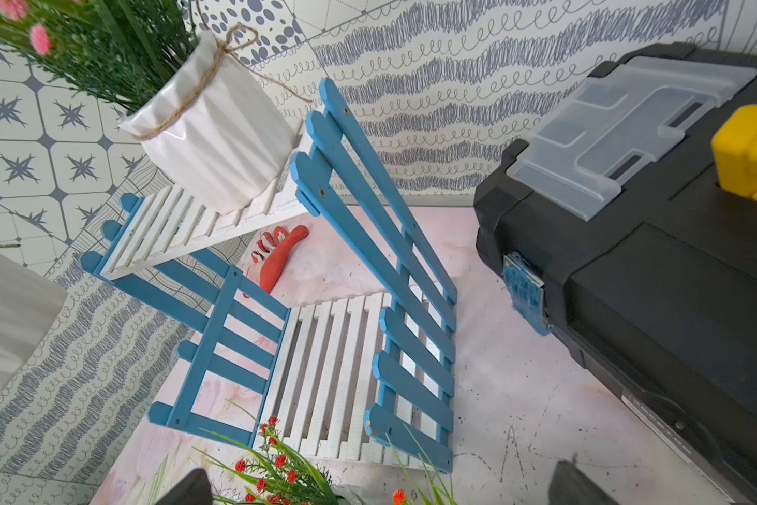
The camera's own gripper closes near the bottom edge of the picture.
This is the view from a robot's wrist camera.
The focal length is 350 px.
Operator: my fingertips and the jute twine @ x=216, y=61: how far apart?
A) 15.5cm
B) 24.1cm
Robot: B) 24.1cm
